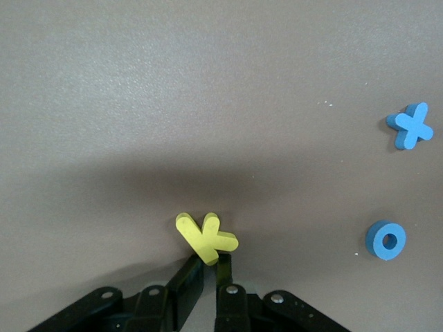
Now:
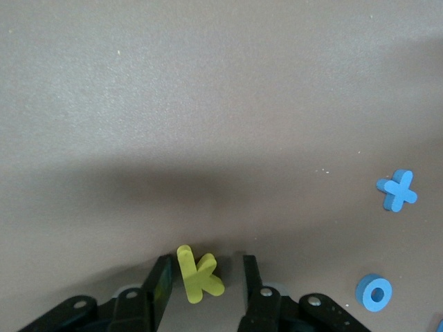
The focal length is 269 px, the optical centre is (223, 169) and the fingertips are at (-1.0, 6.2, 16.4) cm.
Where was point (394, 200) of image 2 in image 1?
[407, 136]
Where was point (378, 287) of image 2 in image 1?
[391, 233]
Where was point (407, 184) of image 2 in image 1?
[421, 118]
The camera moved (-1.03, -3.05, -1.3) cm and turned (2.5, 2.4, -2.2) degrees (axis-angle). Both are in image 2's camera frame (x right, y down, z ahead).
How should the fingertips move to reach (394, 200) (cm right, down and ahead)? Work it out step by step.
In image 1: (407, 136)
Lens distortion: small
Without the rotation = (407, 136) rotated by (-2.5, -2.4, 2.2) degrees = (391, 155)
Shift in y = 155 - 200 = -45 px
Pixels from centre = 155 - 169 = -14 px
Depth = (focal length * move down - pixels from centre * move ahead) / shift = (269 * (-3.05) - (-14) * (-1.3)) / (-45) = (-820.45 - 18.2) / (-45) = -838.65 / (-45) = 18.6 cm
Right of the camera ~ 12.0 cm
Down from the camera ~ 2.2 cm
Offset = (right, down, depth) - fingertips = (12.0, 2.2, 18.6) - (-1.0, 6.2, 16.4) = (13.0, -4.0, 2.2) cm
Between the fingers? no
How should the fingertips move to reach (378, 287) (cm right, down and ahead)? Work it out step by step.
In image 1: (391, 233)
Lens distortion: small
Without the rotation = (391, 233) rotated by (-2.5, -2.4, 2.2) degrees = (375, 250)
Shift in y = 250 - 287 = -37 px
Pixels from centre = 250 - 169 = 81 px
Depth = (focal length * move down - pixels from centre * move ahead) / shift = (269 * (-3.05) - 81 * (-1.3)) / (-37) = (-820.45 - (-105.3)) / (-37) = -715.15 / (-37) = 19.3 cm
Right of the camera ~ 11.3 cm
Down from the camera ~ 8.6 cm
Offset = (right, down, depth) - fingertips = (11.3, 8.6, 19.3) - (-1.0, 6.2, 16.4) = (12.3, 2.4, 2.9) cm
Between the fingers? no
